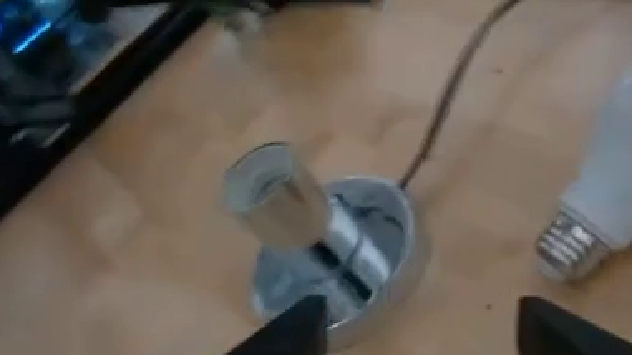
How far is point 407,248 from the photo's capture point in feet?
0.872

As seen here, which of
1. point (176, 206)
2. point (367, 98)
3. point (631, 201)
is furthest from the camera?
point (176, 206)

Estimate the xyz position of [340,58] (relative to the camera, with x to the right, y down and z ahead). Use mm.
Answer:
(21, -94, 441)

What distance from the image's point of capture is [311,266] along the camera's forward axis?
10.62 inches

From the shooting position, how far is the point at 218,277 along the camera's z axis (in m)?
0.351

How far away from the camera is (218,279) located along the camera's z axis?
35.0cm

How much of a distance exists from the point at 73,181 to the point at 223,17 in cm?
22.7

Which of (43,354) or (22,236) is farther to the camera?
(22,236)

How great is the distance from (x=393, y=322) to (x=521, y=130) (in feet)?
0.422

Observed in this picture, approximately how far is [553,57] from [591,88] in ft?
0.129

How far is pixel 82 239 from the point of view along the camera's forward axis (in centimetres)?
48.1

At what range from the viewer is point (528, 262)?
9.44 inches

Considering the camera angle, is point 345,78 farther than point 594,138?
Yes

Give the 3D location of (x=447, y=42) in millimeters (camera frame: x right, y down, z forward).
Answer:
(93, -95, 380)

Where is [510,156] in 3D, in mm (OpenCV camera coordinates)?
(106, -11, 285)

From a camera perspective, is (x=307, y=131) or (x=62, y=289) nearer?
(x=307, y=131)

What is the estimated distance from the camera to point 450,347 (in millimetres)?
235

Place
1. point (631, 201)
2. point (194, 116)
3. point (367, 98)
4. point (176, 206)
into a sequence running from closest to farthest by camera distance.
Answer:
point (631, 201) → point (367, 98) → point (176, 206) → point (194, 116)

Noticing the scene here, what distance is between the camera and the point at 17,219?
57.9cm

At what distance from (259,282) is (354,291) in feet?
0.228

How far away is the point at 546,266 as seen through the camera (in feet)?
0.740

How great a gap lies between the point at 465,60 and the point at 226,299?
0.217m

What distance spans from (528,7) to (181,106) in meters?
0.331
